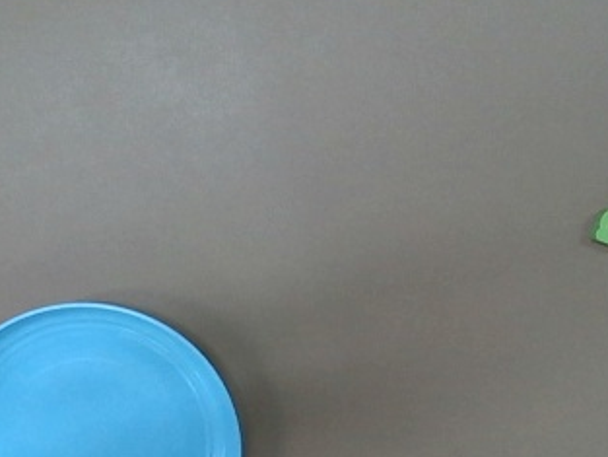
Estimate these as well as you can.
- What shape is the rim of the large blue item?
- Its rim is round.
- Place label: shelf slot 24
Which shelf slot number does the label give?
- The label gives shelf slot 24.
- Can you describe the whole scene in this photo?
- A blue plate sits on a plain grey-brown surface, partly cut off at the bottom left corner. A small piece of a green object pokes in at the right edge. The rest of the surface is empty.
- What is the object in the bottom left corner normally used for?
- Serving or holding food
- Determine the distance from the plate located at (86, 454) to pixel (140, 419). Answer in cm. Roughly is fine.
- Roughly 4 cm.
